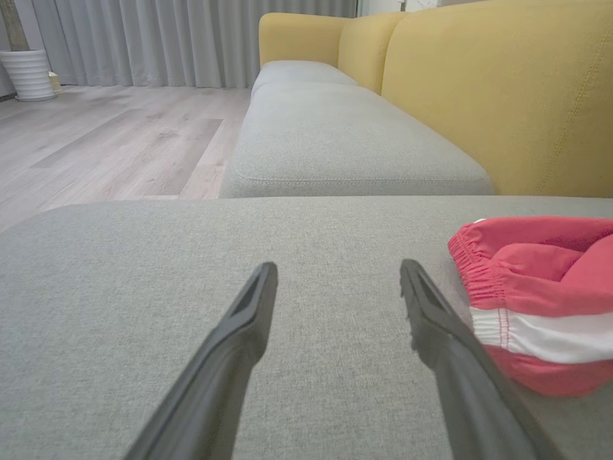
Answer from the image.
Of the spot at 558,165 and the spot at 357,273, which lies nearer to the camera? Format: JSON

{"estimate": "spot at 357,273"}

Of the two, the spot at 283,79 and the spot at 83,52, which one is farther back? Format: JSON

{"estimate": "spot at 83,52"}

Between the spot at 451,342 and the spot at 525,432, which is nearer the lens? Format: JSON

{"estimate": "spot at 525,432"}

